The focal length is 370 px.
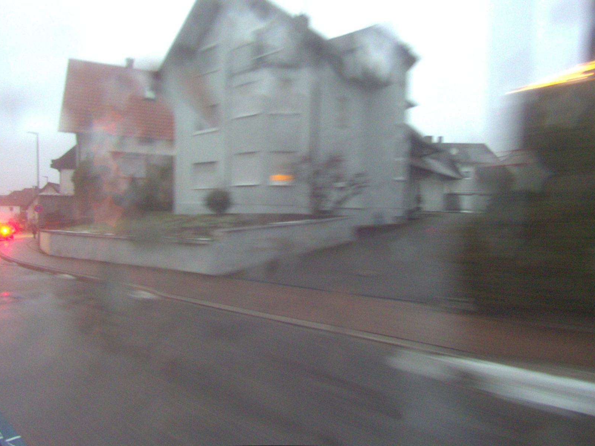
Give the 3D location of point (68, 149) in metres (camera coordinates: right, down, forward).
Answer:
(-24.25, -7.61, 37.95)

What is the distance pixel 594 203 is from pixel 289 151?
34.2 feet

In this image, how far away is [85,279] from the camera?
958 centimetres

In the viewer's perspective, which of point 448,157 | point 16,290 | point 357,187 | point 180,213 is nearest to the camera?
point 16,290

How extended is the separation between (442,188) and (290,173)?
18.3 m

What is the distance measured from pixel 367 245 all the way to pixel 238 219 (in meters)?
4.23

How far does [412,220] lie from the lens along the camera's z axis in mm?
17834

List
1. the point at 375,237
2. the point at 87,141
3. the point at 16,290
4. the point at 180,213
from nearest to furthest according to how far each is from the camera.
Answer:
1. the point at 16,290
2. the point at 375,237
3. the point at 180,213
4. the point at 87,141

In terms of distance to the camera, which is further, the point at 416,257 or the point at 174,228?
the point at 174,228

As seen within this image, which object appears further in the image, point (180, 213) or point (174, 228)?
point (180, 213)

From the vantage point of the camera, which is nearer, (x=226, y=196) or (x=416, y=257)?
(x=416, y=257)

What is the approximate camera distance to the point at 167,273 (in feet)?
30.4

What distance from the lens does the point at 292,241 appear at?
1124 centimetres

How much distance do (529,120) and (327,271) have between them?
15.8 feet

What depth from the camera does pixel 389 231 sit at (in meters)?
14.8

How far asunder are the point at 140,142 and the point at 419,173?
60.9 feet

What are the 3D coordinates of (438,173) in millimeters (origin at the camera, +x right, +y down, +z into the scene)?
(10051, -3470, 27039)

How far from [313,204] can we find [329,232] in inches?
70.2

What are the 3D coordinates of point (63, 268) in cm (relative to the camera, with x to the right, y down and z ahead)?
(-728, 138, 1114)

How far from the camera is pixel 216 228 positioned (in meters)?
9.50

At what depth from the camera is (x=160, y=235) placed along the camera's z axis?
10538 mm

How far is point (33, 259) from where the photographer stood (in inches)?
540

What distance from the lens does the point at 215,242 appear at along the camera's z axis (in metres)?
9.36
